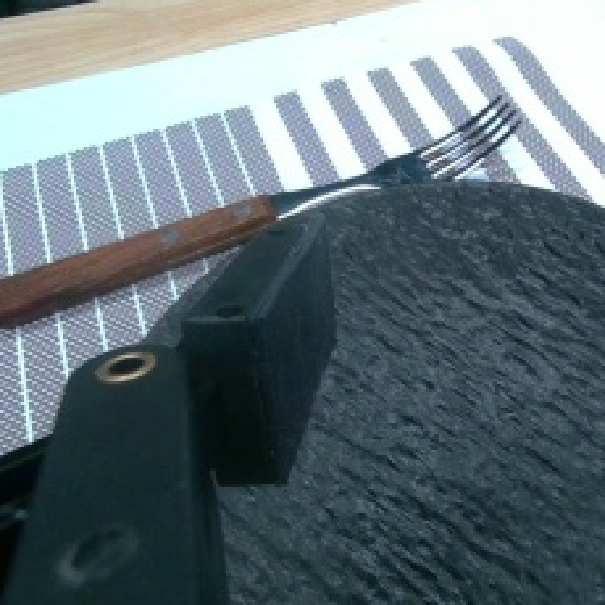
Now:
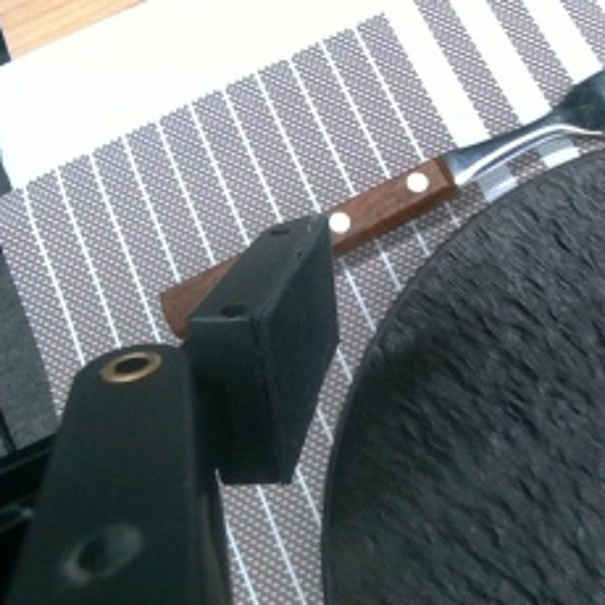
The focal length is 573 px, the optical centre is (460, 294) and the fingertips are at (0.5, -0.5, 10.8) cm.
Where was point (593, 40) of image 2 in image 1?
[406, 131]
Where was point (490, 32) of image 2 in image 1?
[329, 123]
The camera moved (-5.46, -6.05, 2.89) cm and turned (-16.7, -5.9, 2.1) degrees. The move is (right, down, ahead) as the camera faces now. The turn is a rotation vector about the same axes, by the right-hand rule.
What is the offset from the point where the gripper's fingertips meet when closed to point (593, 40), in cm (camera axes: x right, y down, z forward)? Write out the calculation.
Match in image 1: (406, 131)
Lens distortion: small
Corrected for the turn = (406, 131) rotated by (16.7, 5.9, -2.1) degrees = (452, -69)
Shift in x = 452 - 593 = -141 px
Pixels from centre = 452 - 460 = -8 px
Depth = (focal length * move right - pixels from centre * move ahead) / shift = (573 * (-5.46) - (-8) * 2.89) / (-141) = (-3128.58 - (-23.12)) / (-141) = -3105.46 / (-141) = 22.0 cm
Right of the camera = (x - centre x) * depth / focal length = (593 - 460) * 22.0 / 573 = 5.1 cm
Down from the camera = (y - centre y) * depth / focal length = (40 - 294) * 22.0 / 573 = -9.8 cm
From the fingertips = (right, down, depth) - fingertips = (5.1, -9.8, 22.0) - (0.5, -0.5, 10.8) = (4.6, -9.3, 11.2) cm
Between the fingers? no
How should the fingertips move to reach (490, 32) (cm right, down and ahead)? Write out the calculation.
Match in image 1: (329, 123)
Lens distortion: small
Corrected for the turn = (329, 123) rotated by (16.7, 5.9, -2.1) degrees = (366, -72)
Shift in x = 366 - 490 = -124 px
Pixels from centre = 366 - 460 = -94 px
Depth = (focal length * move right - pixels from centre * move ahead) / shift = (573 * (-5.46) - (-94) * 2.89) / (-124) = (-3128.58 - (-271.66)) / (-124) = -2856.92 / (-124) = 23.0 cm
Right of the camera = (x - centre x) * depth / focal length = (490 - 460) * 23.0 / 573 = 1.2 cm
Down from the camera = (y - centre y) * depth / focal length = (32 - 294) * 23.0 / 573 = -10.5 cm
From the fingertips = (right, down, depth) - fingertips = (1.2, -10.5, 23.0) - (0.5, -0.5, 10.8) = (0.7, -10.0, 12.2) cm
Between the fingers? no
